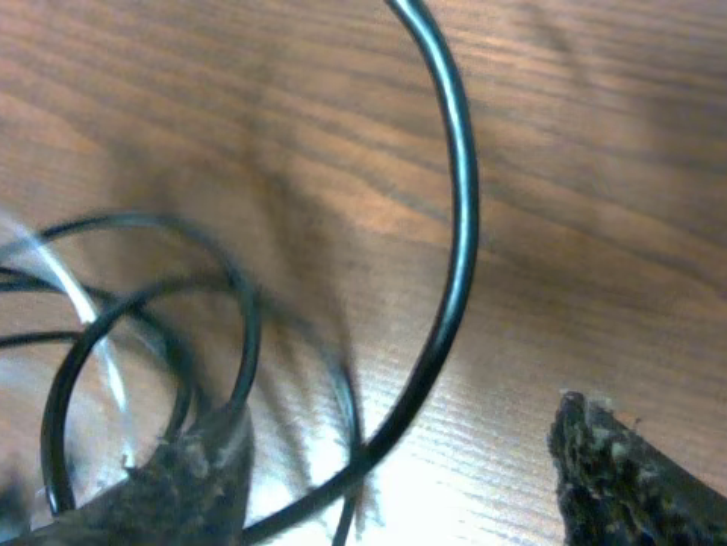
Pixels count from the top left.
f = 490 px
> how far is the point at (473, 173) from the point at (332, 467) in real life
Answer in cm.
12.5 centimetres
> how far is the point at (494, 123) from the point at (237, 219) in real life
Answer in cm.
11.4 centimetres
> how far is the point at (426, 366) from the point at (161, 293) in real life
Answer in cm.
11.7 centimetres
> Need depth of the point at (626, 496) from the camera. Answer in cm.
Roughly 7.0 centimetres.
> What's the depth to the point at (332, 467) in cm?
The depth is 18.6 centimetres.
